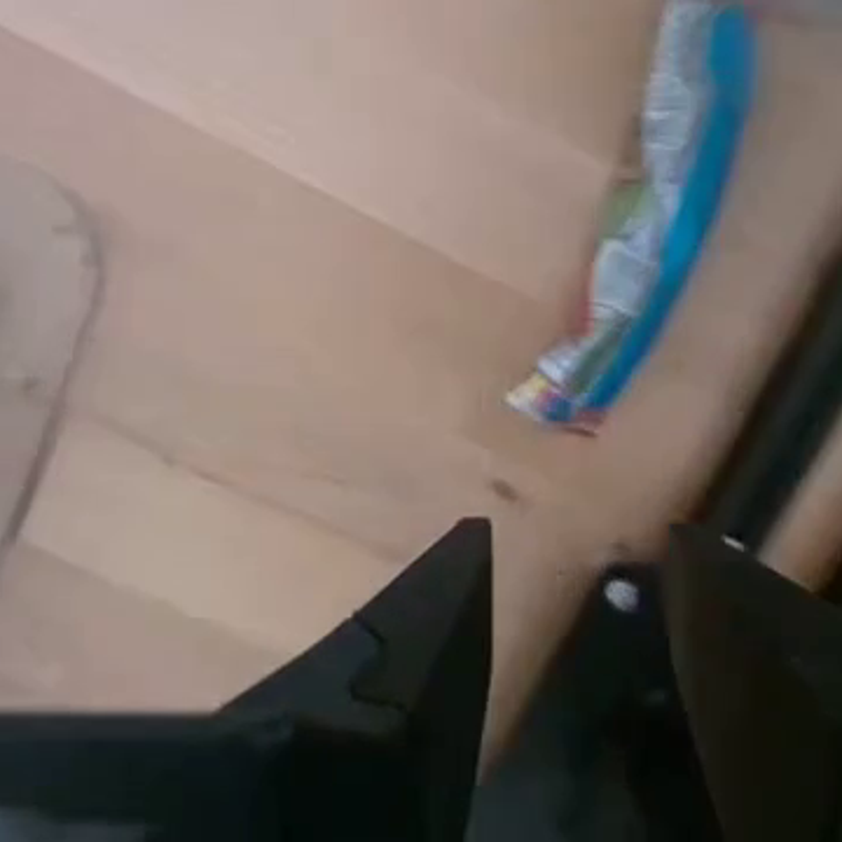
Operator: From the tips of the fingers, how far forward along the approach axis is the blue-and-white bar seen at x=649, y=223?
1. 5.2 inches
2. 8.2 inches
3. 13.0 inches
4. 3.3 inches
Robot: 1
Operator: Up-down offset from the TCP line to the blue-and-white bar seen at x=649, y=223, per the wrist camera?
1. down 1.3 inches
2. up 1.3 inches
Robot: 2
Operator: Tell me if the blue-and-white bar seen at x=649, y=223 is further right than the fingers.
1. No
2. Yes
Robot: 2
